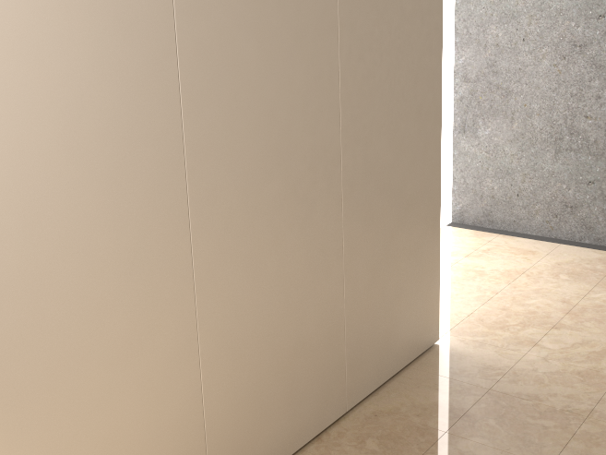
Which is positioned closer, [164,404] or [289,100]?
[164,404]

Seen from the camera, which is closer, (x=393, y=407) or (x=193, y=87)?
(x=193, y=87)

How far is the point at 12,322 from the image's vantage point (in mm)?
1921

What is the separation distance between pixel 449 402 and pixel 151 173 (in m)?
1.74

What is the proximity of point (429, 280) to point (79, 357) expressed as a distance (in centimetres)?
197

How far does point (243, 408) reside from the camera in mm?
2711

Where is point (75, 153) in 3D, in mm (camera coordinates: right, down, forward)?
(-561, -182, 1995)

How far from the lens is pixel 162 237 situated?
2.29 m

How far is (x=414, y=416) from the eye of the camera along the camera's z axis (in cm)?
325

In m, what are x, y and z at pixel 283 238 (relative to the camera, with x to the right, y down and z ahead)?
(-0.07, 0.04, 2.76)

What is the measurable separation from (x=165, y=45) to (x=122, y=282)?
2.13 ft

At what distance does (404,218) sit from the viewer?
343 cm

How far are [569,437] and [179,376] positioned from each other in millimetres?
1541

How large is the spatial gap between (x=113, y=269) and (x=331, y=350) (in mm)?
1188

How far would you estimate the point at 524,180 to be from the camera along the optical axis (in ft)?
17.6

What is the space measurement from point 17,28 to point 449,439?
7.01 ft

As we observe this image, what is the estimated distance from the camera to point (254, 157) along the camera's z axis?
8.42ft

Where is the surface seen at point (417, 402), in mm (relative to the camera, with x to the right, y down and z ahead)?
(463, 711, 3357)

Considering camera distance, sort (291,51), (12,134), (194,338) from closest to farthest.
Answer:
(12,134) → (194,338) → (291,51)

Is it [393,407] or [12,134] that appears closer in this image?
[12,134]

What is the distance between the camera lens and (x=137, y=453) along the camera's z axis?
2.34 meters

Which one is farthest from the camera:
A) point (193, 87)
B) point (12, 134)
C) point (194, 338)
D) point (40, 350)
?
point (194, 338)

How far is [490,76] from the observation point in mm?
5300
